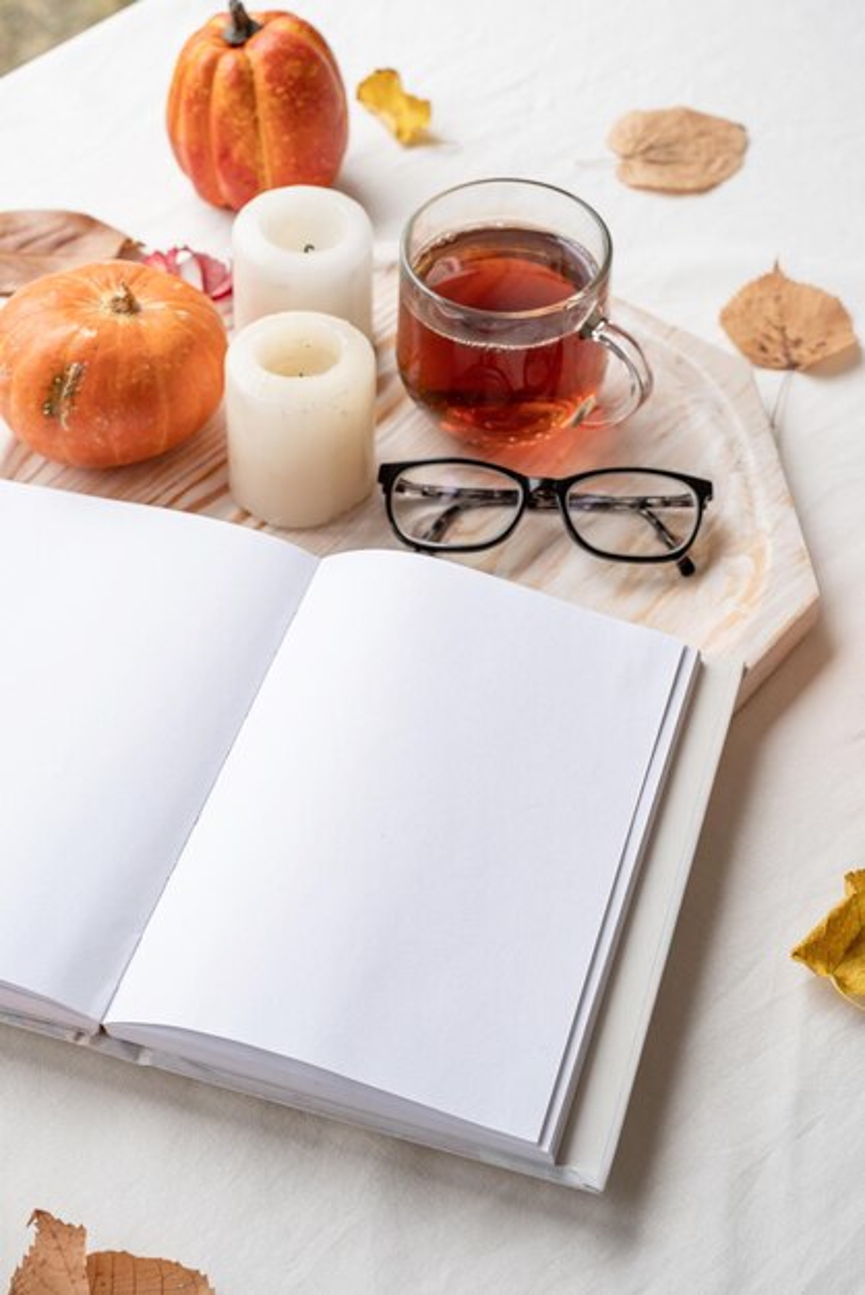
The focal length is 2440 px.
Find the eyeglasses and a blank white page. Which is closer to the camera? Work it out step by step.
Eyeglasses: at (578, 497), depth ≈ 100.9 cm
Blank white page: at (414, 838), depth ≈ 85.9 cm
Compare the depths: 85.9 < 100.9
Answer: blank white page
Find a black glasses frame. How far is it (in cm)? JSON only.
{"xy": [553, 501], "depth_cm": 100.4}
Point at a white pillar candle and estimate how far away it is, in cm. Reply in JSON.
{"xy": [301, 418], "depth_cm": 95.8}
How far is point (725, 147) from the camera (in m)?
1.20
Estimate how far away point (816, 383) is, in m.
1.08
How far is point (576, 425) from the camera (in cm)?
103.0
